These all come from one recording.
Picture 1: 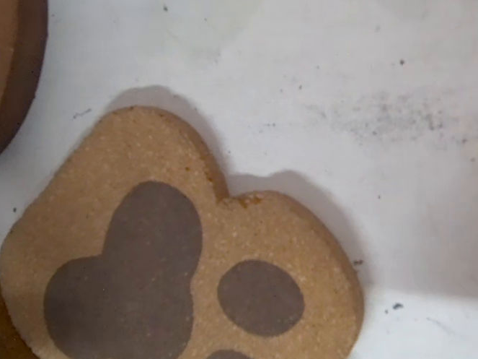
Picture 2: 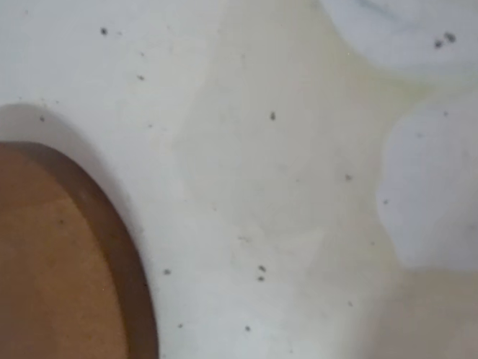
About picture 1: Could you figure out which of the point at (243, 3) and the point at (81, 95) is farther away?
the point at (81, 95)

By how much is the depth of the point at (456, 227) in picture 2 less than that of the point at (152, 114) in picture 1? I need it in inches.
2.1 inches

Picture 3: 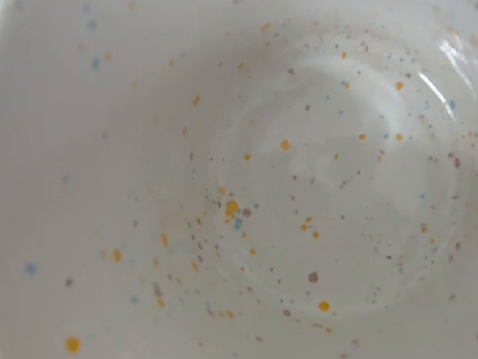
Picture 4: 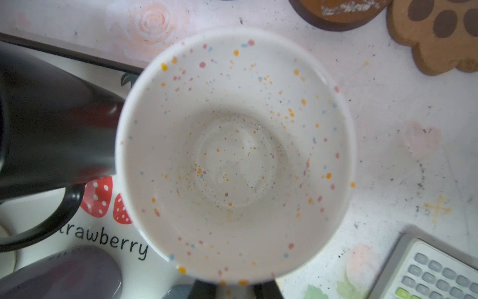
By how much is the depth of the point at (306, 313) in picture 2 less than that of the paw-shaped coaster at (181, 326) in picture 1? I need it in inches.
1.2 inches

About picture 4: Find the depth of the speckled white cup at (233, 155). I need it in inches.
5.5 inches

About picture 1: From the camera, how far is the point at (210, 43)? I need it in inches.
5.4 inches

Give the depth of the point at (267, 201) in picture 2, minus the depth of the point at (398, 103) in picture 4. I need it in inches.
-1.8 inches

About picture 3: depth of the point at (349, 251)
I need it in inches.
5.2 inches

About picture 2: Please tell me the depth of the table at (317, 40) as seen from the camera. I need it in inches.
4.1 inches

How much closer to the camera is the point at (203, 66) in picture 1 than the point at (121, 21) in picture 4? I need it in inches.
1.1 inches

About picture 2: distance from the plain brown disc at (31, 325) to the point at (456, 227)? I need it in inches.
5.0 inches

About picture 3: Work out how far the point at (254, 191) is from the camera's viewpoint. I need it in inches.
5.4 inches

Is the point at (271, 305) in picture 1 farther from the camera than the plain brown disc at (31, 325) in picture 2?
no

